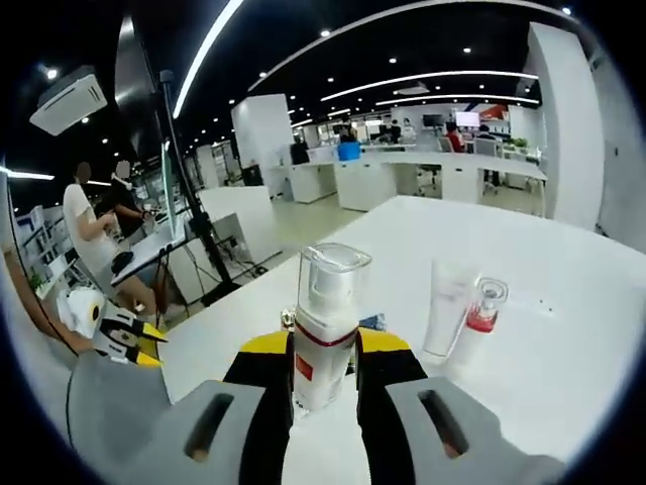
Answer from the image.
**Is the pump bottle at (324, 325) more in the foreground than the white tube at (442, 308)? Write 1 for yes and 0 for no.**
1

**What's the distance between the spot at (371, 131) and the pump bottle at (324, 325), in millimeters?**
6395 millimeters

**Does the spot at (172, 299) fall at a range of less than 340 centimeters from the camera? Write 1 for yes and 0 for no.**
1

